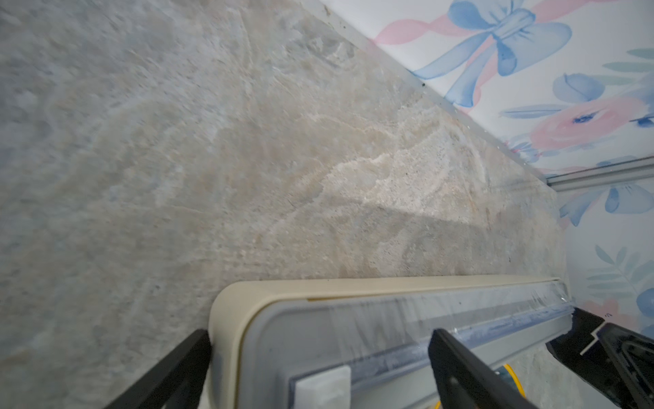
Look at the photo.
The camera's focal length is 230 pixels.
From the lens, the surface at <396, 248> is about 19.7 cm away.
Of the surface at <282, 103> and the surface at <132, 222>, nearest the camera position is the surface at <132, 222>.
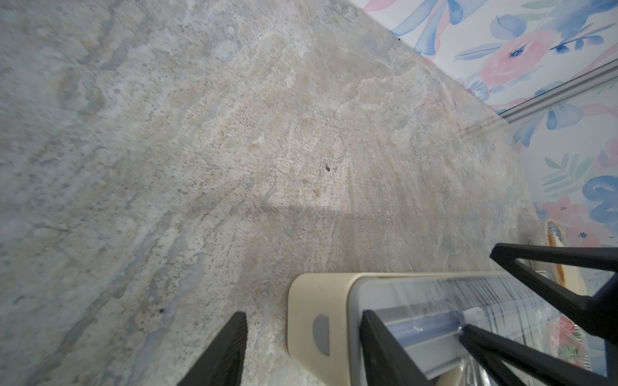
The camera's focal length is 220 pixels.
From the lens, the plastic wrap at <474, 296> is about 15.1 cm away.
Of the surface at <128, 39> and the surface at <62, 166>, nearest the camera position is the surface at <62, 166>.
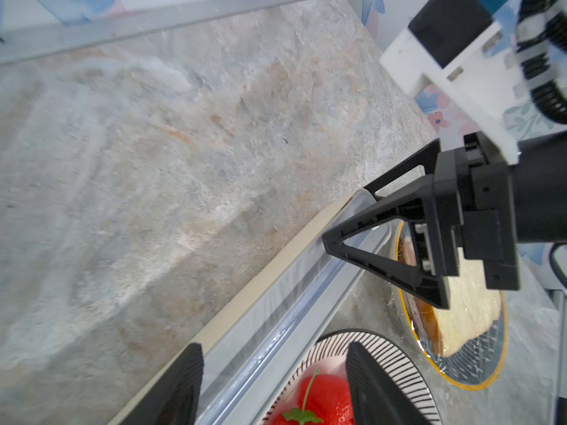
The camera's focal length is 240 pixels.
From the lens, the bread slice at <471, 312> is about 27.8 cm away.
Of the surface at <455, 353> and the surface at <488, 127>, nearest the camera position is the surface at <488, 127>.
